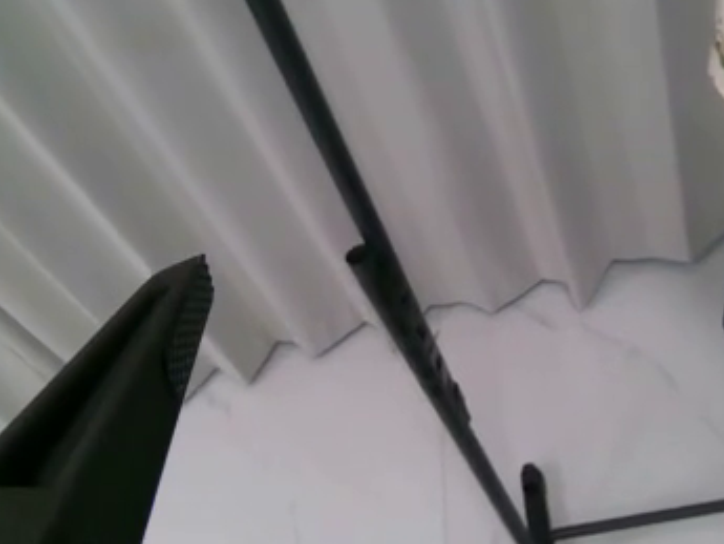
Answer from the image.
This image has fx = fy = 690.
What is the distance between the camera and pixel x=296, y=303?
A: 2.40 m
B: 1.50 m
B: 1.50 m
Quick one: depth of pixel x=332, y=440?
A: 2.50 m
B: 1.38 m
B: 1.38 m
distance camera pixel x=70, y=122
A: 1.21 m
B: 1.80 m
A: 1.21 m
